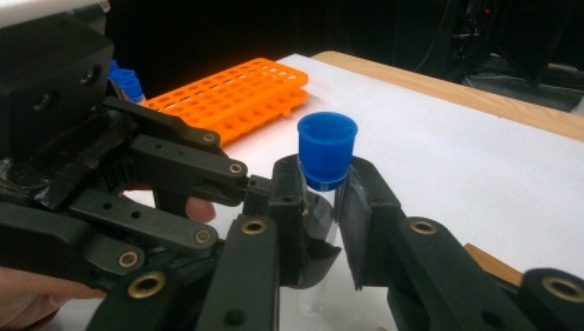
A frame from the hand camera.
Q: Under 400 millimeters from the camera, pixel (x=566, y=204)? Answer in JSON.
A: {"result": true}
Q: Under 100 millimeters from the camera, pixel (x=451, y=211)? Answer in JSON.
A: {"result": false}
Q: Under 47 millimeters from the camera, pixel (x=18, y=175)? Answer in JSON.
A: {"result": false}
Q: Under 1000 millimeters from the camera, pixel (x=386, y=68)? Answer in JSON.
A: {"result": true}
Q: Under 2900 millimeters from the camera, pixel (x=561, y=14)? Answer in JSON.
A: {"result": true}
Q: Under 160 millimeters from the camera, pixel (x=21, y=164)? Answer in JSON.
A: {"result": true}
